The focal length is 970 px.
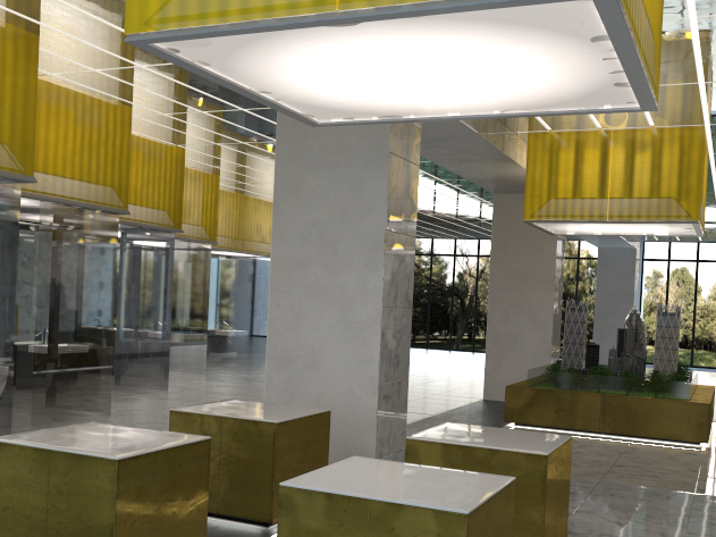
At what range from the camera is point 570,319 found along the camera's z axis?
22.5 meters

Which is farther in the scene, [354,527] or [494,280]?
[494,280]

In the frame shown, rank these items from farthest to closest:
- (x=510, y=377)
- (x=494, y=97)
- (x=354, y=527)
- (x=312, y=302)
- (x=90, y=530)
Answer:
(x=510, y=377)
(x=312, y=302)
(x=494, y=97)
(x=90, y=530)
(x=354, y=527)

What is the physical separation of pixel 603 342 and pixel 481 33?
42464 millimetres

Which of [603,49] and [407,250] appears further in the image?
[407,250]

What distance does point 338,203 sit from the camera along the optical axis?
13086mm

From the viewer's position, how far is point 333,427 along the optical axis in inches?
510

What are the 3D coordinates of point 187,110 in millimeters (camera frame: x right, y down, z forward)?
(-3237, -3025, 18412)

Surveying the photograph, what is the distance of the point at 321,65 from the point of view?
727 centimetres

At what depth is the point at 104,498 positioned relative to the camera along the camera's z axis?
7102 millimetres

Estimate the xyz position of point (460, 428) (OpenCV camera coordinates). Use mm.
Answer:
(1023, 1670, 10395)

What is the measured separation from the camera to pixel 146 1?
647 cm

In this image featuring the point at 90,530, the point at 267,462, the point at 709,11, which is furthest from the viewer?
the point at 709,11

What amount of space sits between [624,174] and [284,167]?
341 inches

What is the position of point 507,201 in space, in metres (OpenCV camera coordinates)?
(3.75, -1.70, 26.32)

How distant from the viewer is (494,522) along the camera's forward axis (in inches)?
275

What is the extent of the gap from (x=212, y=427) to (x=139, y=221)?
39.5ft

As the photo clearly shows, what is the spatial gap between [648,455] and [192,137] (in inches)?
443

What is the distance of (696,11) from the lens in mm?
12113

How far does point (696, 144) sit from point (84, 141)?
36.5ft

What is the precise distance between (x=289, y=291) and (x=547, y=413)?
876cm

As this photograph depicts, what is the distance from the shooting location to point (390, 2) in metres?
5.90

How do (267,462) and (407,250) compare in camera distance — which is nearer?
(267,462)
